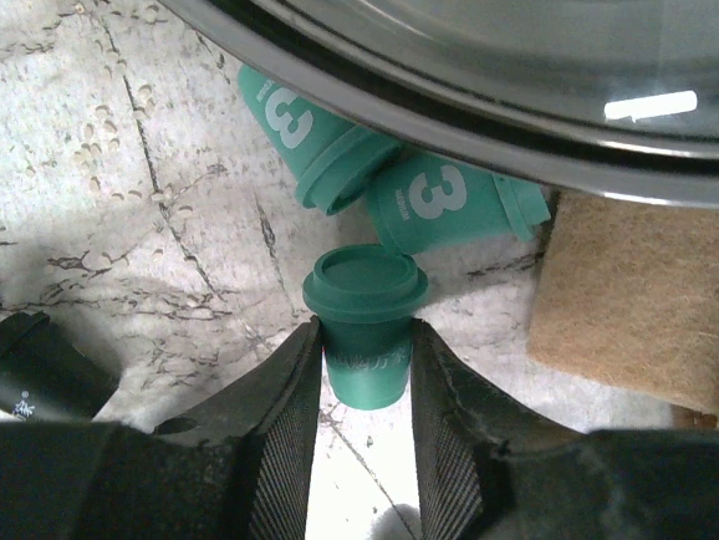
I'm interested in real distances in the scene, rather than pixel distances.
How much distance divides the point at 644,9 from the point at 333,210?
97mm

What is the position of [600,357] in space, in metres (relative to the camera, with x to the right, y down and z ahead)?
(0.071, 0.026, 0.142)

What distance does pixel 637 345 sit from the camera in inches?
5.41

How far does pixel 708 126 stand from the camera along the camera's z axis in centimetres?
6.9

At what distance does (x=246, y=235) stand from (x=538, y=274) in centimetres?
9.6

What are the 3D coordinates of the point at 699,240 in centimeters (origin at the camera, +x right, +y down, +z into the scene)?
(9.1, -0.8, 12.7)

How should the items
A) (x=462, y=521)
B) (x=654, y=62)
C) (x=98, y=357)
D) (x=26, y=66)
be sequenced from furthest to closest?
(x=98, y=357) → (x=26, y=66) → (x=654, y=62) → (x=462, y=521)

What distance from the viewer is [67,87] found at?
0.164 metres

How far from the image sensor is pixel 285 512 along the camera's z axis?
8.1 centimetres

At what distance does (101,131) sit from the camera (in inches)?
6.51

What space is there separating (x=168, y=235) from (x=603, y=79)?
0.471ft

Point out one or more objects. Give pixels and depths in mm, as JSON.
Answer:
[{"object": "brown fibre mat", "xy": [644, 286], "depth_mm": 134}, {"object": "single teal-green capsule", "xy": [365, 305], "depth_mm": 126}]

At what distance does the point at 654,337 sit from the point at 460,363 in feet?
0.227

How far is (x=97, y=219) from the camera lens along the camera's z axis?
6.84 inches

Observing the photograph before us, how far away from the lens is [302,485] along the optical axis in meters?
0.100

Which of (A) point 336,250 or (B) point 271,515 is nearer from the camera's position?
(B) point 271,515

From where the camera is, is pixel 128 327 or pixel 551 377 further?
pixel 128 327

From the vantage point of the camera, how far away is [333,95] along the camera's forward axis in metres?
0.069
